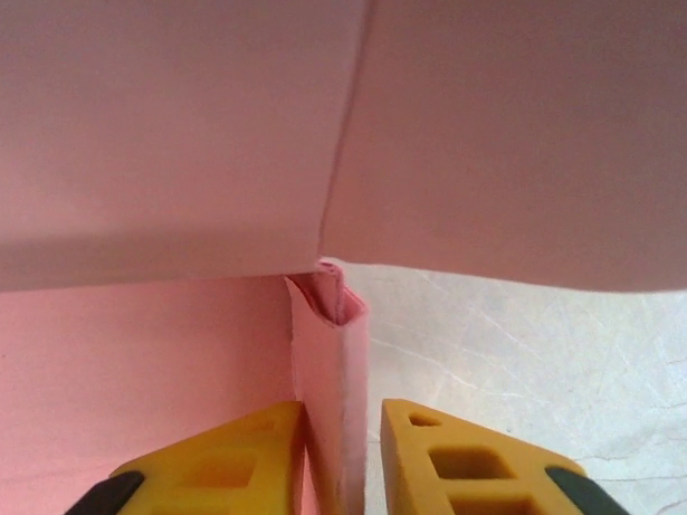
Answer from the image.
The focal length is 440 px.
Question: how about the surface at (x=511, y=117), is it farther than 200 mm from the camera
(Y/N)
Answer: N

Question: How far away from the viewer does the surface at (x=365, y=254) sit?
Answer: 106 mm, roughly.

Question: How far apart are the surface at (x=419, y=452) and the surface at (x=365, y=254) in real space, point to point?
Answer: 50 mm

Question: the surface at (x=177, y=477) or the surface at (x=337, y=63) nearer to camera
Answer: It looks like the surface at (x=177, y=477) is nearer.

